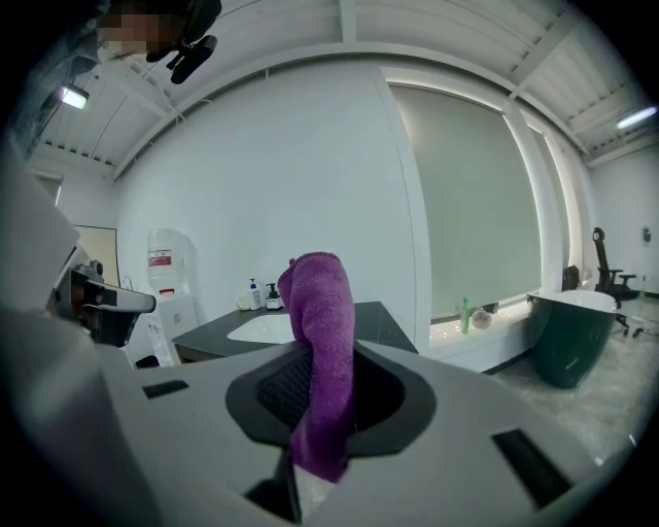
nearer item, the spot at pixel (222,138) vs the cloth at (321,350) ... cloth at (321,350)
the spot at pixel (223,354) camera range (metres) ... 0.367
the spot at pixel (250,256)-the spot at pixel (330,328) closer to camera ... spot at pixel (330,328)
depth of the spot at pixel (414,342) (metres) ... 0.786
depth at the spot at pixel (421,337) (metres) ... 0.781
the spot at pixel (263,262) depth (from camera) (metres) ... 0.863
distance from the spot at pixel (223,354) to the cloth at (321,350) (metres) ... 0.472
